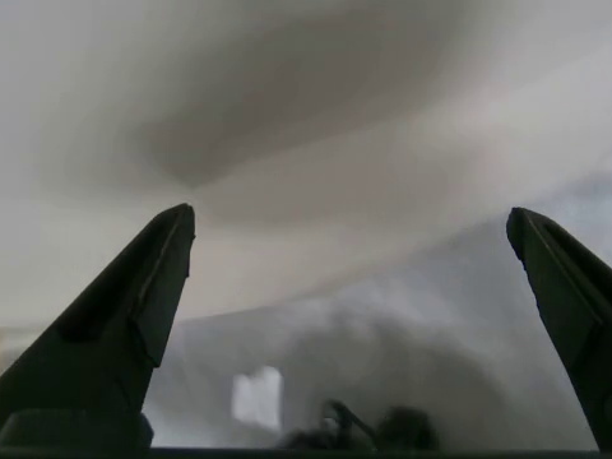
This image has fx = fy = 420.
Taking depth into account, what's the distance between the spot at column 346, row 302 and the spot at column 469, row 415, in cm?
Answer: Just about 26.9 cm.
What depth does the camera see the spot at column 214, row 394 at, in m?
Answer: Its depth is about 0.876 m.
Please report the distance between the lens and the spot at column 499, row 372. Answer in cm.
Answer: 63.1 cm.
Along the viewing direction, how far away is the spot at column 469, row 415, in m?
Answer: Maybe 0.643 m.
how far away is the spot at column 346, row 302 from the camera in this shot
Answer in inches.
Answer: 30.0 in from the camera.
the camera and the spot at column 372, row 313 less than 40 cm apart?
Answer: Nope.
